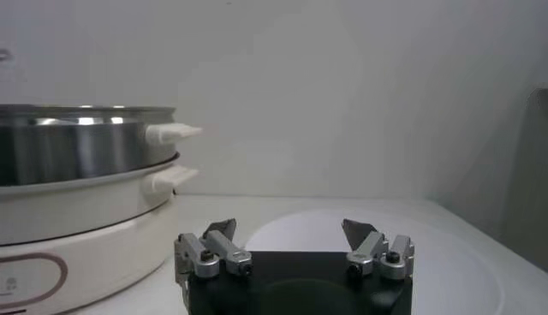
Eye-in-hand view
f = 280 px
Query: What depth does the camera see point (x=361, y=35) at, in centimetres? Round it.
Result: It's 63 cm away.
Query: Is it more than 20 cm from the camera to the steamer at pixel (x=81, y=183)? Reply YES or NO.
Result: YES
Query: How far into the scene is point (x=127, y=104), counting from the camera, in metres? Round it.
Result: Close to 0.70 m.
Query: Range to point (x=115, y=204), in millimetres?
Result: It's 314 mm away.
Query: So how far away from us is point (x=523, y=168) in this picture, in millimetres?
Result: It's about 672 mm away.
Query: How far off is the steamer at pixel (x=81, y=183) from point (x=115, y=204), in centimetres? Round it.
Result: That's roughly 5 cm.
